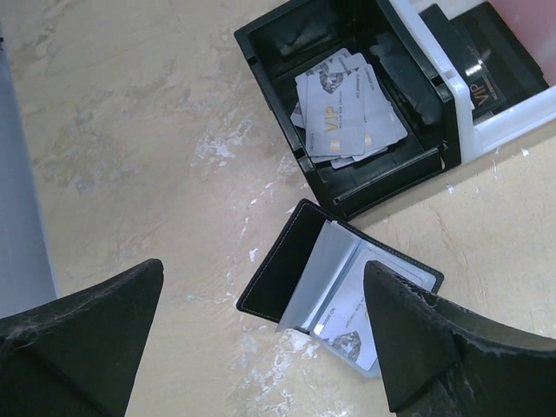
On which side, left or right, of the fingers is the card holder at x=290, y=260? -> right
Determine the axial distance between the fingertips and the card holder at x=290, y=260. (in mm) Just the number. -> 72
